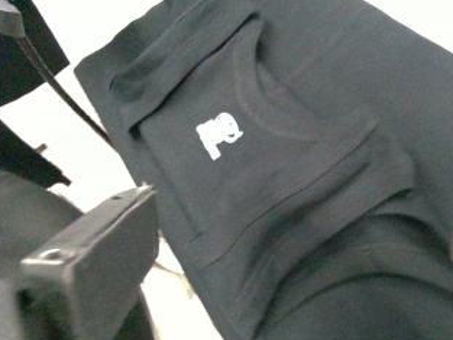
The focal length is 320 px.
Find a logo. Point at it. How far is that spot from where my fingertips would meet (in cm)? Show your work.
Where the fingertips would meet: at (298, 192), depth ≈ 11.2 cm
Logo: at (217, 135), depth ≈ 20.3 cm
Ahead = object depth - fingertip depth = 20.3 - 11.2 = 9.1 cm
Right of the fingertips ≈ -4.4 cm
Down from the fingertips ≈ -3.1 cm
Straight-line distance = √(ahead² + right² + down²) = √(9.1² + (-4.4)² + (-3.1)²) = 10.6 cm
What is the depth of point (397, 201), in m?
0.153
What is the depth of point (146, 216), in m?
0.082
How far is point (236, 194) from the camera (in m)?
0.182
